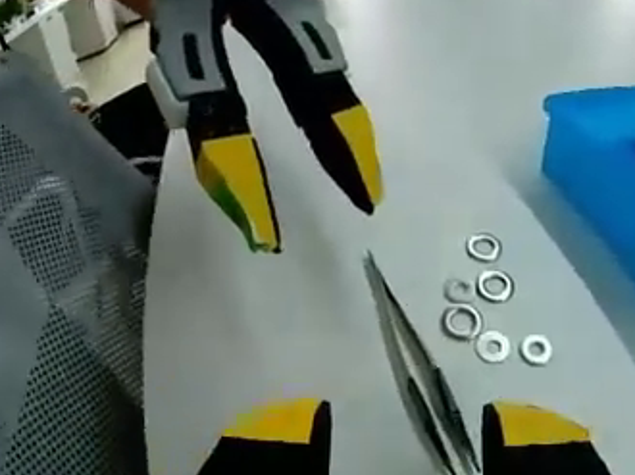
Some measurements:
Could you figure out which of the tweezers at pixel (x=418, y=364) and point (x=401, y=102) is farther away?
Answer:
That would be point (x=401, y=102).
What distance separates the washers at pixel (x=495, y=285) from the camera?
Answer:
About 18.7 cm from the camera.
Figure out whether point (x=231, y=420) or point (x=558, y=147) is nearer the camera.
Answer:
Point (x=231, y=420), it seems.
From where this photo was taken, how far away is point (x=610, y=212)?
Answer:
Somewhere near 17.5 cm.
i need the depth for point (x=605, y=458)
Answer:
It's 11.7 cm away.
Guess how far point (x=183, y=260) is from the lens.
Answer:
Looks like 23.6 cm.
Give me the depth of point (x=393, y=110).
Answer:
Looks like 31.2 cm.
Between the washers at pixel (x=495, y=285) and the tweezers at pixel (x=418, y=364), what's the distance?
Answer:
They're about 5.8 cm apart.
